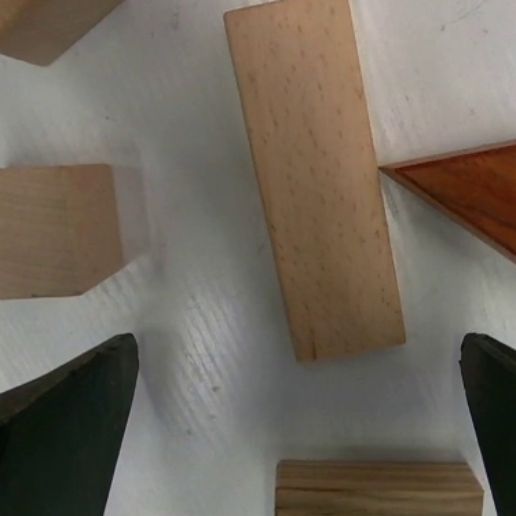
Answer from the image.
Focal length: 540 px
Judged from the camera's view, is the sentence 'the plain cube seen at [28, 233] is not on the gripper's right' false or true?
True
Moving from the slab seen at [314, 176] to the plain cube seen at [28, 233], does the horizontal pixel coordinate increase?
No
